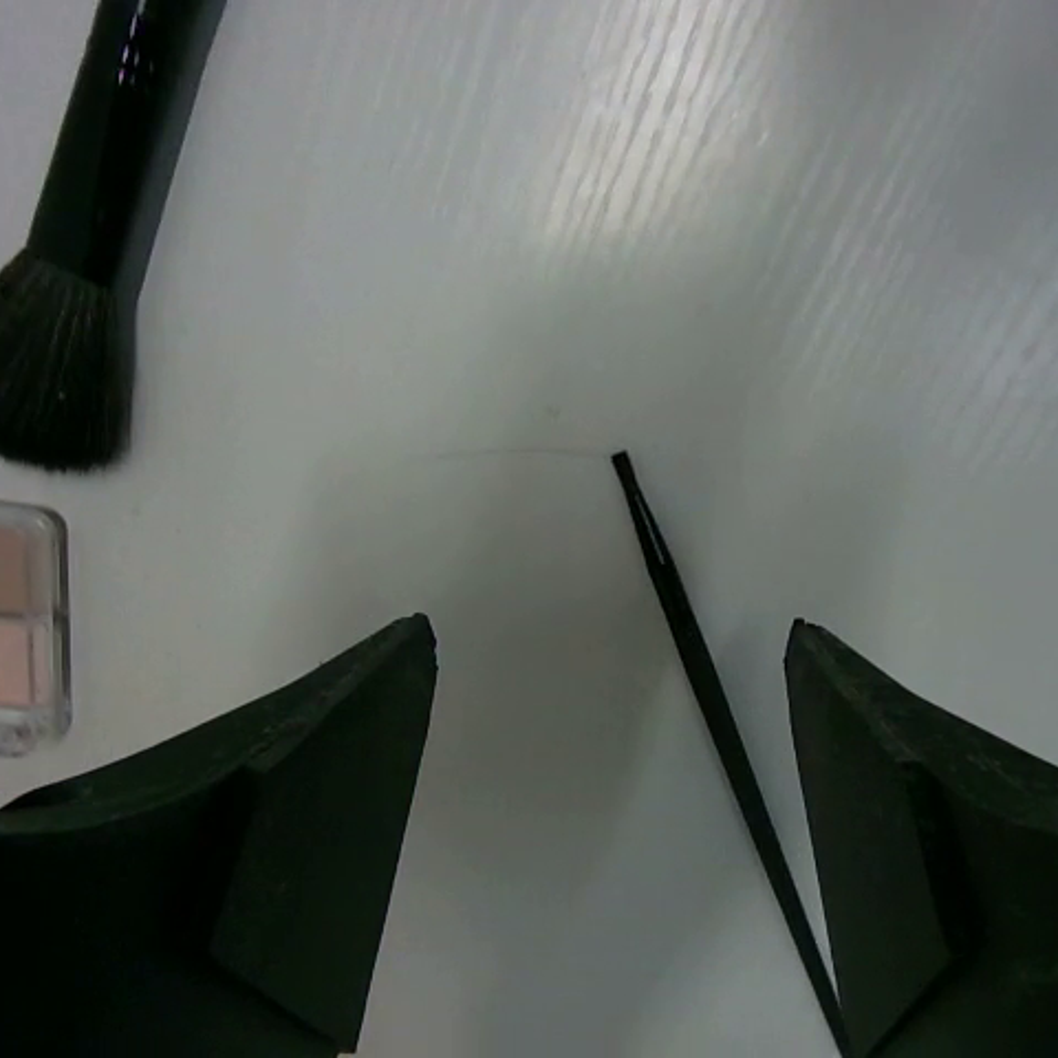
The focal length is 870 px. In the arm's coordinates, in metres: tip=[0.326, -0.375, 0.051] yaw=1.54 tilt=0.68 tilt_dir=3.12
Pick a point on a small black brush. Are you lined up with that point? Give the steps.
Small black brush: pixel (34, 362)
Going straight down, the gripper lands at: (616, 586)
Error right in the picture: about -0.107 m
Error up in the picture: about 0.048 m
Picture right, in the arm's axes = (cos(yaw), sin(yaw)) = (cos(1.54), sin(1.54)) = (0.031, 1.000)
Picture up, in the arm's axes = (-sin(yaw), cos(yaw)) = (-1.000, 0.031)
Move = error right * picture right + error up * picture up = -0.107 * (0.031, 1.000) + 0.048 * (-1.000, 0.031) = (-0.051, -0.106) m
New position = tip + move = (0.326, -0.375) + (-0.051, -0.106) = (0.275, -0.481) m
Length of the move = sqrt((-0.051)^2 + (-0.106)^2) = 0.118 m
Lined up (within 0.02 m)? 0.118 >= 0.02, so no
